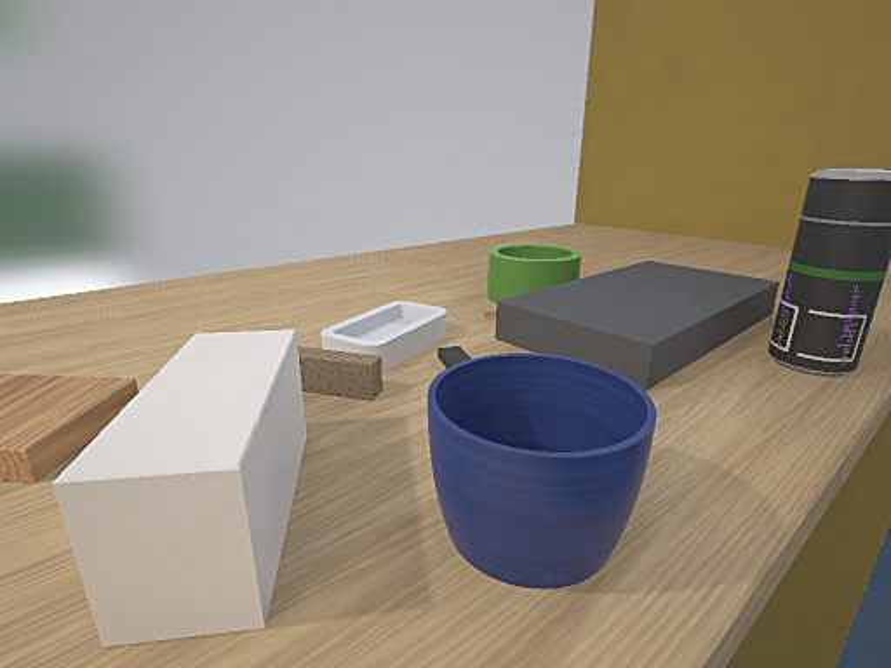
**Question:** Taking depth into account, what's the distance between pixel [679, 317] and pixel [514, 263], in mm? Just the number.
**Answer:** 166

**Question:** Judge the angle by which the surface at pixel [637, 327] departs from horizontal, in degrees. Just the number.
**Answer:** 0

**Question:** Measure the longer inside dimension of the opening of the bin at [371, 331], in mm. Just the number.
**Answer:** 87

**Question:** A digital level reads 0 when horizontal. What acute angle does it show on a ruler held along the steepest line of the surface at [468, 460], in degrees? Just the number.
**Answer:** 89

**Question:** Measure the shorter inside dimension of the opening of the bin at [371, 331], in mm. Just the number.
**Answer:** 39

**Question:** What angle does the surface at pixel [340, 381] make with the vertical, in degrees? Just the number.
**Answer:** 0

